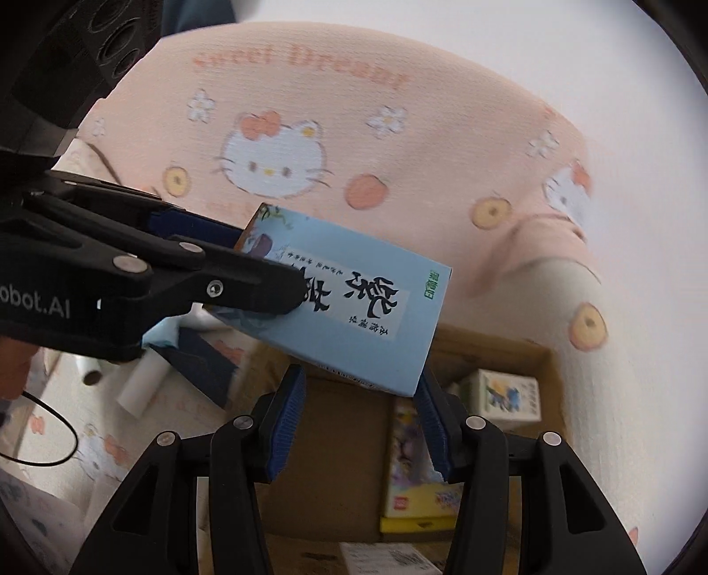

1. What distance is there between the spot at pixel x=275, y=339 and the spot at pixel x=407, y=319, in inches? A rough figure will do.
2 in
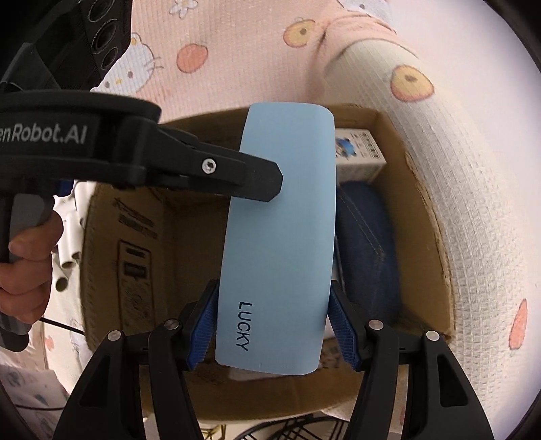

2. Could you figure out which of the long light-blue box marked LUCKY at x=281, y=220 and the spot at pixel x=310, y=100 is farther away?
The spot at pixel x=310, y=100
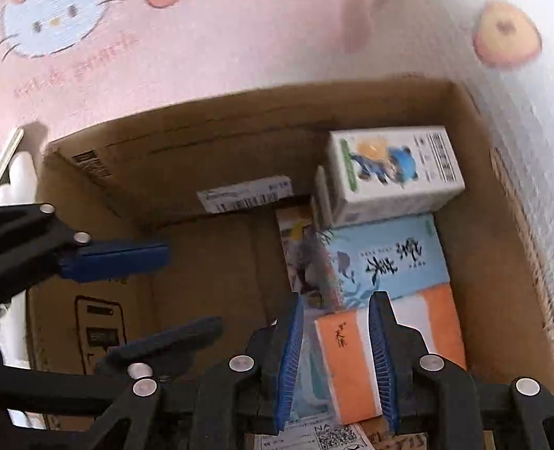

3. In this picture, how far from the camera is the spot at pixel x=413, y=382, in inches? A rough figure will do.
3 in
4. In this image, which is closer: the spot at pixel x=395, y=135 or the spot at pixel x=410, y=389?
The spot at pixel x=410, y=389
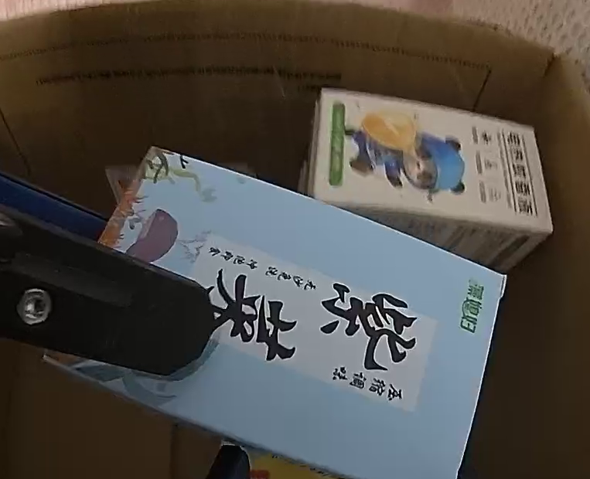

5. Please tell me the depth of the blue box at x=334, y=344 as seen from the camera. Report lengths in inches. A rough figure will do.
4 in
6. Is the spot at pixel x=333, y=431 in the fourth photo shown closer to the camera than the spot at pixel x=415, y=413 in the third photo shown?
No
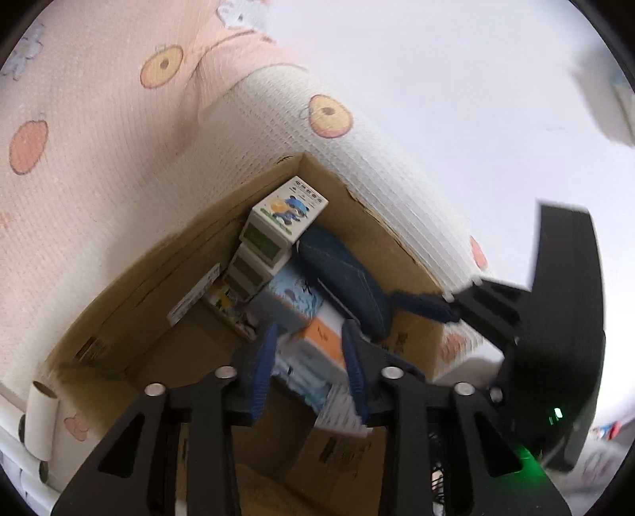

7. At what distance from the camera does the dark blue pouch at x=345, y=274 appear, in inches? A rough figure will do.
10 in
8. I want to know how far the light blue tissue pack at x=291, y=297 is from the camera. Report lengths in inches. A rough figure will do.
9 in
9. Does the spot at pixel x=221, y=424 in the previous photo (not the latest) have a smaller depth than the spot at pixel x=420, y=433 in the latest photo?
No
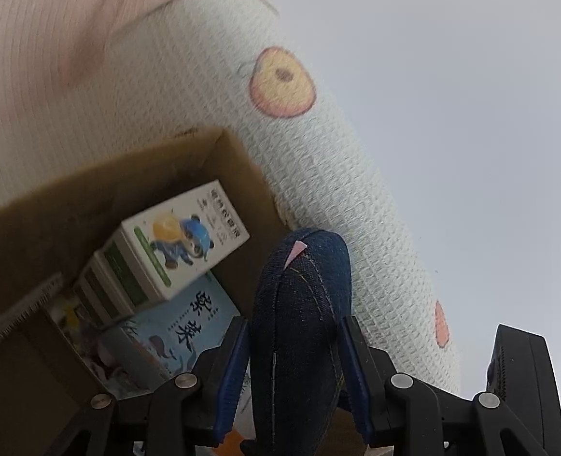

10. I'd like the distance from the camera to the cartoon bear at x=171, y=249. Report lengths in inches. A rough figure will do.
6 in
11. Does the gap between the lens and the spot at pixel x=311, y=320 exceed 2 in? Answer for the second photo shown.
Yes
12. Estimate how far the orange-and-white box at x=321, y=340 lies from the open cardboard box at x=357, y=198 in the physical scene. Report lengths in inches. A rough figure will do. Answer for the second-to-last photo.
6 in
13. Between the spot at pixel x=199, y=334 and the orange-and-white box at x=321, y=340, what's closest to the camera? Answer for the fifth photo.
The orange-and-white box at x=321, y=340
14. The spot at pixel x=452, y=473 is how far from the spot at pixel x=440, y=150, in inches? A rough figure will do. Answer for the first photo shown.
19 in
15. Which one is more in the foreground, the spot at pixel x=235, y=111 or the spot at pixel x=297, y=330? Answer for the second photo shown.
The spot at pixel x=297, y=330
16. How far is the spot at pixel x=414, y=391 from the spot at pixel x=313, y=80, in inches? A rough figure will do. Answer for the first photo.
18 in
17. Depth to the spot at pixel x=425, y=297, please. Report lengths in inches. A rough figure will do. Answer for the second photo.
6 in
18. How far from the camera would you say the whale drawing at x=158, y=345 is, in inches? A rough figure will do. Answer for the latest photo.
7 in
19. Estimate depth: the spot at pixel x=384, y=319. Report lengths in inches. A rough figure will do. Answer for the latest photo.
9 in
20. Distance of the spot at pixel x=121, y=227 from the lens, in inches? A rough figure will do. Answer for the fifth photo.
10 in
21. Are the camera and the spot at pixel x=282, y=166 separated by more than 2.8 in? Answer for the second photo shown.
Yes
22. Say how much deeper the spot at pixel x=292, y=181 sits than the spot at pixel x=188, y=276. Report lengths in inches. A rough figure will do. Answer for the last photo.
2 in
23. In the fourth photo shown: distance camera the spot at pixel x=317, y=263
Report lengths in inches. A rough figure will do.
4 in
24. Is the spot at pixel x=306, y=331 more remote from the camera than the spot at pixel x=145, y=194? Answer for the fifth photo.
No
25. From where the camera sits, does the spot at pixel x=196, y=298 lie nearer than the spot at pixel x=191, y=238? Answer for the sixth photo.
No
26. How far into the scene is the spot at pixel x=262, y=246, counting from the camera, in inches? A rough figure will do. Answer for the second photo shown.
4 in
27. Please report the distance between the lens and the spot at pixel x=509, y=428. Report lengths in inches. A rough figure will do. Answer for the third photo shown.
2 in
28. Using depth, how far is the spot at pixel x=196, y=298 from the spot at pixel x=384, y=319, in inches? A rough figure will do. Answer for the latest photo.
6 in
